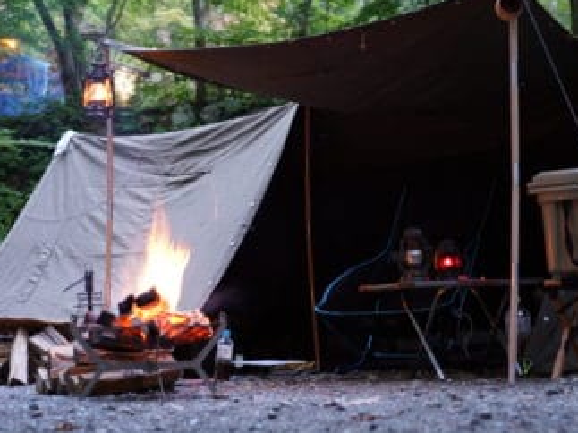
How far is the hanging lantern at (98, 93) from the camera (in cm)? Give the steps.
Opposite edges: (98, 63), (98, 116)
True size ≈ 27.8 cm
Size in the image = 116 - 63 = 53 px
Focal length ≈ 1030 px
Depth = focal length × true size / size in the image = 1030 × 27.8 / 53 = 540.3 cm
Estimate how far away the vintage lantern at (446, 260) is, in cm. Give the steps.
Opposite edges: (448, 238), (448, 278)
True size ≈ 20.1 cm
Size in the image = 278 - 238 = 40 px
Depth = focal length × true size / size in the image = 1030 × 20.1 / 40 = 517.6 cm
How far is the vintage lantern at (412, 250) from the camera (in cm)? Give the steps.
Opposite edges: (414, 226), (414, 280)
True size ≈ 27.9 cm
Size in the image = 280 - 226 = 54 px
Depth = focal length × true size / size in the image = 1030 × 27.9 / 54 = 532.2 cm
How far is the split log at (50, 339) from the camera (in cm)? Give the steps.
Opposite edges: (38, 332), (71, 356)
True size ≈ 23.3 cm
Size in the image = √((71 - 38)² + (356 - 332)²) = 41 px
Depth = focal length × true size / size in the image = 1030 × 23.3 / 41 = 585.3 cm
